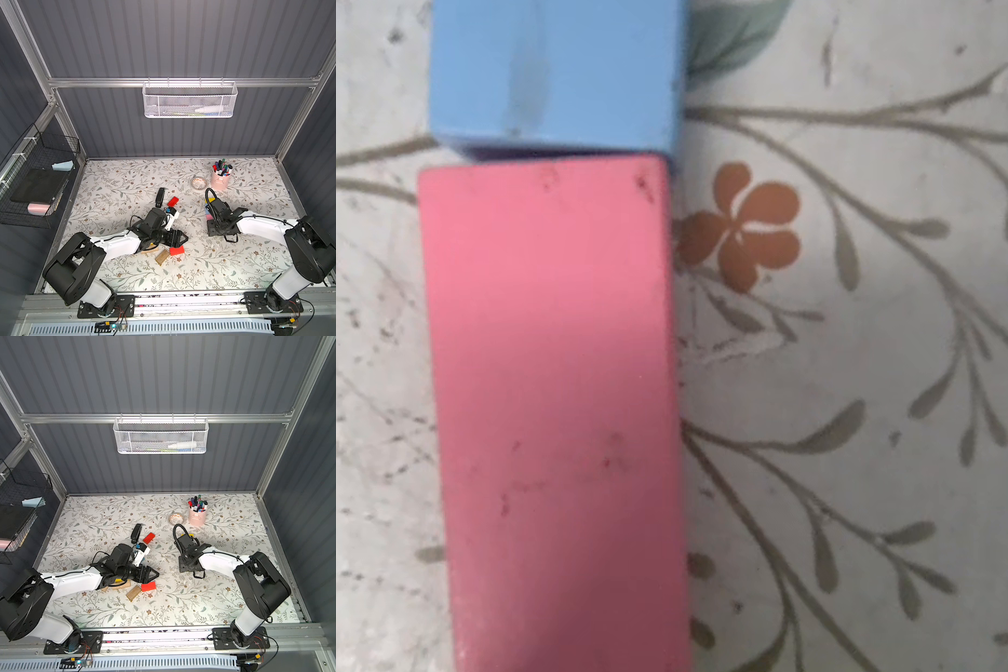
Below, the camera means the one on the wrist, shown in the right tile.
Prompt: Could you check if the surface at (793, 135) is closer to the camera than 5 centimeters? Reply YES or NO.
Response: NO

